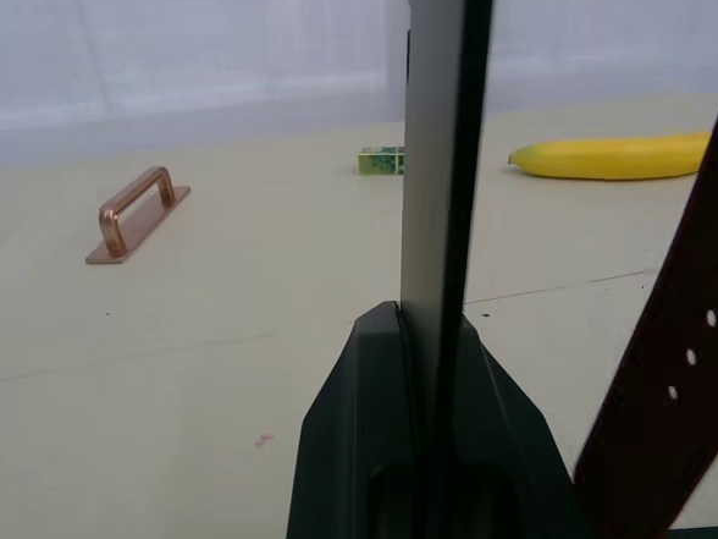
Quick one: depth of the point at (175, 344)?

25.7 cm.

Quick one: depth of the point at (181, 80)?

68.5 cm.

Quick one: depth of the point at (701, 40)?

78.0 cm.

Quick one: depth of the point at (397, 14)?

69.8 cm.

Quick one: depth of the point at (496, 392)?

6.9 cm.

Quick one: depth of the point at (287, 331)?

26.0 cm.

